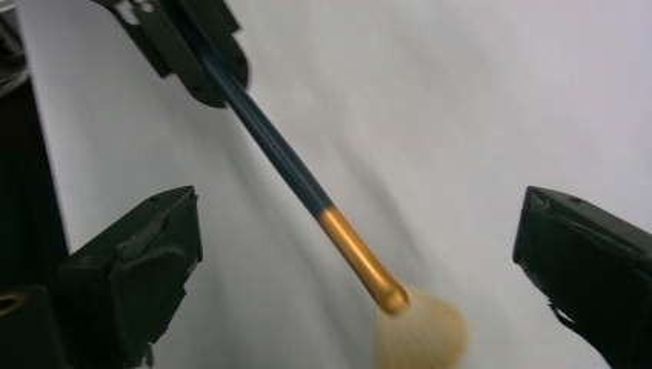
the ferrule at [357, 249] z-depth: 104 mm
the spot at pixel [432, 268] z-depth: 154 mm
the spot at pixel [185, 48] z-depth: 106 mm
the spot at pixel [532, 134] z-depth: 166 mm
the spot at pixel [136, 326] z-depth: 64 mm
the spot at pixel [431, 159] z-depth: 165 mm
